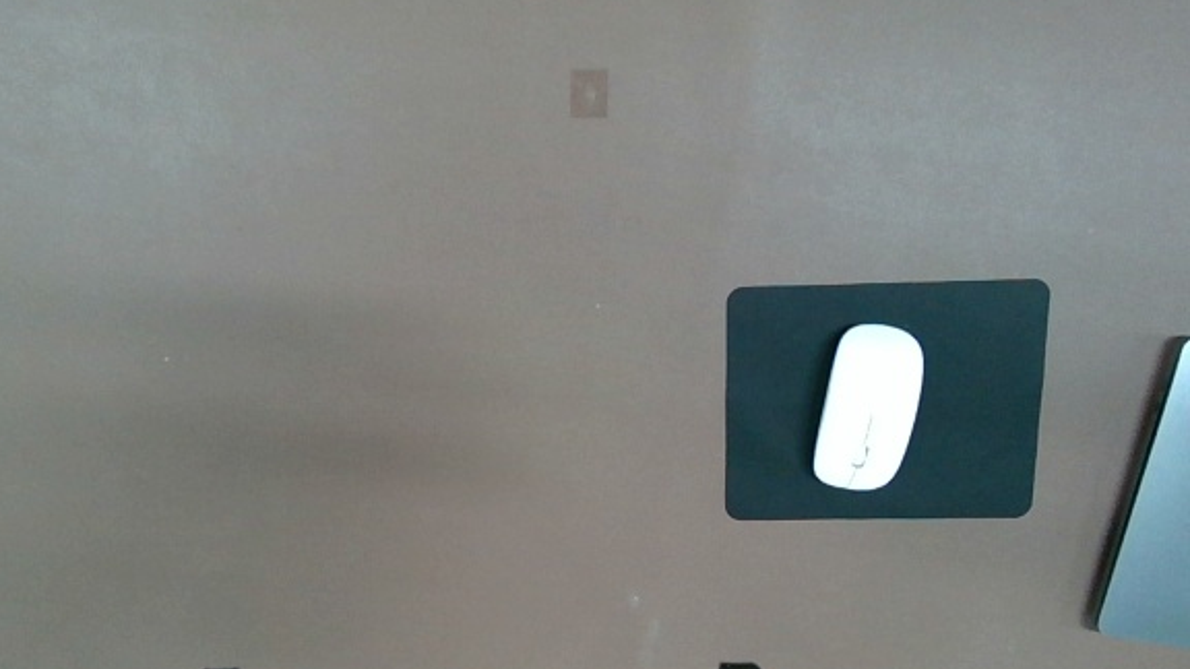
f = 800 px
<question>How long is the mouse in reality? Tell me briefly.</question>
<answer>Measured along its longest side, the mouse is about 11.1 cm.</answer>
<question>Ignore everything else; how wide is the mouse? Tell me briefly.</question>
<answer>The width across the mouse works out to 5.6 cm.</answer>
